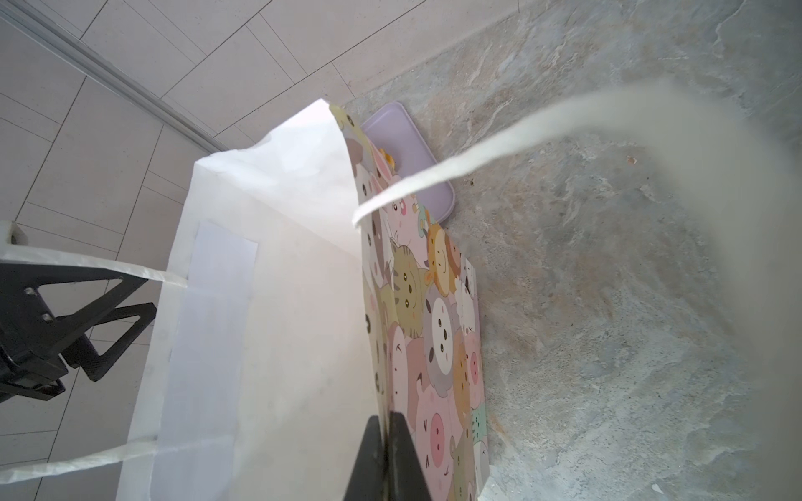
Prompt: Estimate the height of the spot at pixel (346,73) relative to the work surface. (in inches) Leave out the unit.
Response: 1.4

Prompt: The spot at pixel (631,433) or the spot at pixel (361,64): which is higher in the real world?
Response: spot at pixel (361,64)

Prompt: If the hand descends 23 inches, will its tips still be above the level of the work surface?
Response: No

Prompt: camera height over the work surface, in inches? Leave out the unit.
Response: 14.2

